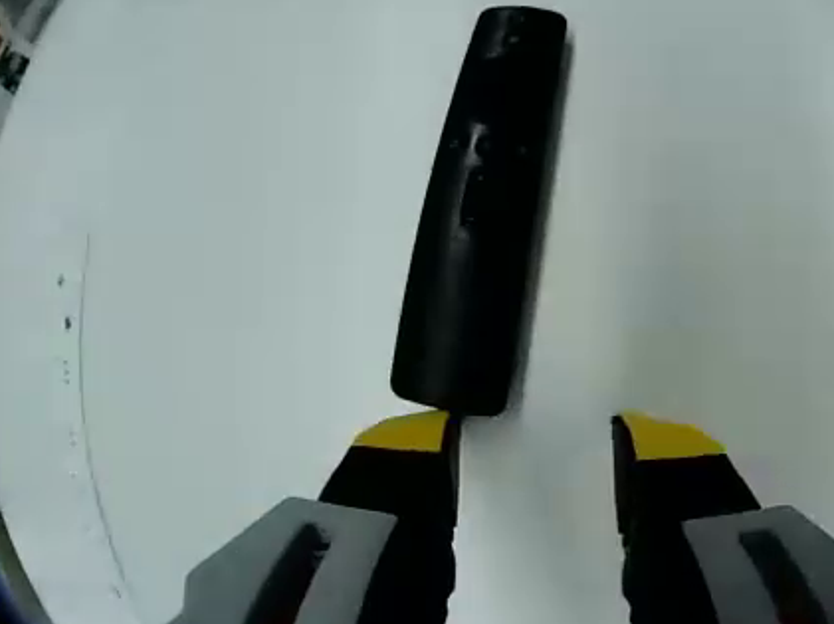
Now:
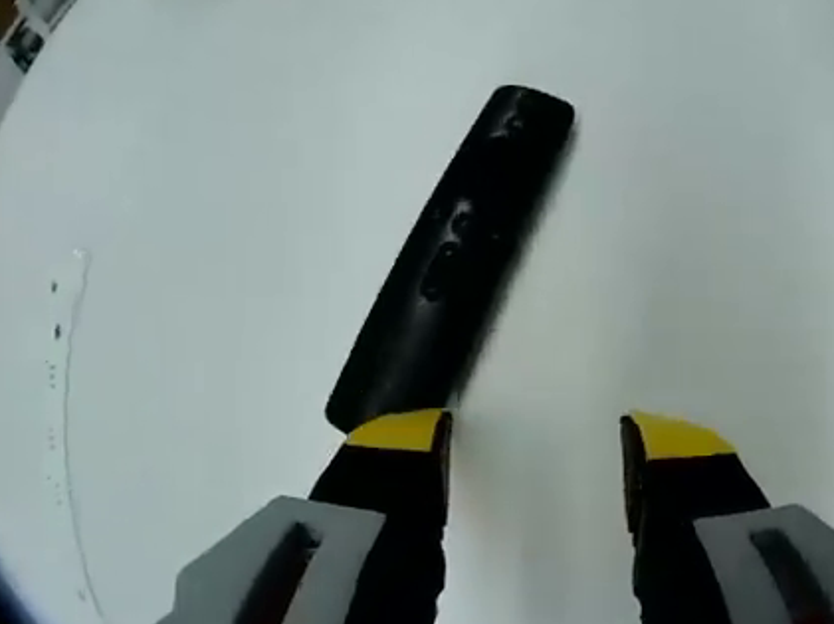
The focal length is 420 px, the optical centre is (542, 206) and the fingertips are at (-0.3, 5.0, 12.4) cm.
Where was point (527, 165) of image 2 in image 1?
[535, 76]
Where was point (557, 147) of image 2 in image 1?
[558, 58]
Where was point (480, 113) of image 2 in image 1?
[472, 37]
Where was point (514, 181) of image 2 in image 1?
[524, 93]
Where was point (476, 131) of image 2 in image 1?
[472, 55]
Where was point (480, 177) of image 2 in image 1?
[487, 98]
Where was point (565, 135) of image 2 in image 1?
[562, 48]
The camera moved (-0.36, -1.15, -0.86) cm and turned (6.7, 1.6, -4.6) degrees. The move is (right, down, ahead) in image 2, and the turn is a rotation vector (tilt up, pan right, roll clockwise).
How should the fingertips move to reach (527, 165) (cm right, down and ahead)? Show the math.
Same point in image 1: (535, 76)
Lens distortion: too large to triangulate
Depth ≈ 16.3 cm
Right of the camera = (x - centre x) × depth / focal length = (527 - 542) × 16.3 / 420 = -0.6 cm
Down from the camera = (y - centre y) × depth / focal length = (165 - 206) × 16.3 / 420 = -1.6 cm
Offset = (right, down, depth) - fingertips = (-0.6, -1.6, 16.3) - (-0.3, 5.0, 12.4) = (-0.3, -6.6, 3.9) cm
If I closed now, would that point be between the fingertips? no
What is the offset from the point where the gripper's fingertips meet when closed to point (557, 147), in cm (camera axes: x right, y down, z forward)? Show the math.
Same point in image 1: (558, 58)
Lens distortion: too large to triangulate
Depth ≈ 17.3 cm
Right of the camera = (x - centre x) × depth / focal length = (557 - 542) × 17.3 / 420 = 0.6 cm
Down from the camera = (y - centre y) × depth / focal length = (147 - 206) × 17.3 / 420 = -2.4 cm
Offset = (right, down, depth) - fingertips = (0.6, -2.4, 17.3) - (-0.3, 5.0, 12.4) = (0.9, -7.4, 4.9) cm
If I closed now, would that point be between the fingertips? no
